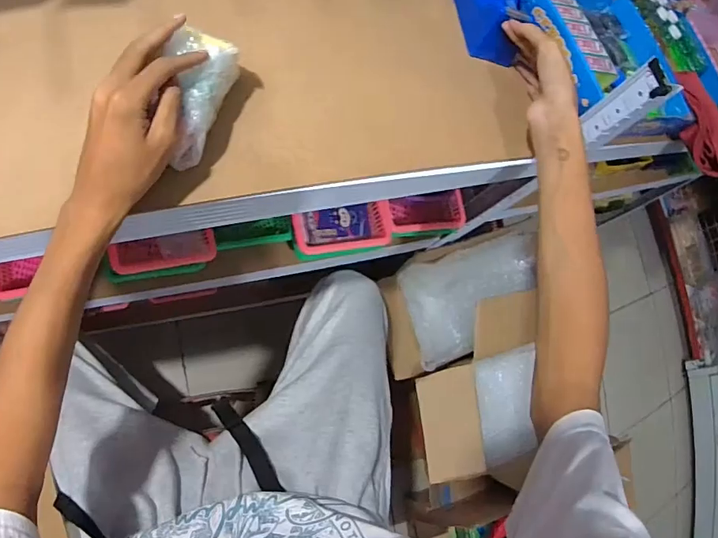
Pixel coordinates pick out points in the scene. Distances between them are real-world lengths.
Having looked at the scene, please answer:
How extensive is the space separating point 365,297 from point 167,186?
40.2 cm

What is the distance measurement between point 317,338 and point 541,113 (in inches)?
16.15

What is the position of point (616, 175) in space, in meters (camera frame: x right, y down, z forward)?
(0.529, -0.171, 0.864)

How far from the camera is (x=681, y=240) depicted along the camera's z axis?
147.1 centimetres

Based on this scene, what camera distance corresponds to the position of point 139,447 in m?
0.497

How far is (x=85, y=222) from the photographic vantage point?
0.300 metres

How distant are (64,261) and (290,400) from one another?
1.232ft

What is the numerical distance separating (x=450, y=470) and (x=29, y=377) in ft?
2.297

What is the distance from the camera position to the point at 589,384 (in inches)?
14.44

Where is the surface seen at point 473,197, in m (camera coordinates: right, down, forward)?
(0.179, -0.105, 0.728)

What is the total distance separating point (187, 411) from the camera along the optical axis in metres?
0.974

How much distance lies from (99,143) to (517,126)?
41.8cm

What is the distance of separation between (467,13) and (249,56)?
0.891 ft

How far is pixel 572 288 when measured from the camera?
1.274ft

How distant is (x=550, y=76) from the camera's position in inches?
16.36

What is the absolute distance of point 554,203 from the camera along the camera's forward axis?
413 mm

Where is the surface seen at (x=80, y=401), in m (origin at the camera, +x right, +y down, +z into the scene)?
(-0.325, 0.167, 0.500)

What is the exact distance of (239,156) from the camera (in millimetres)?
392
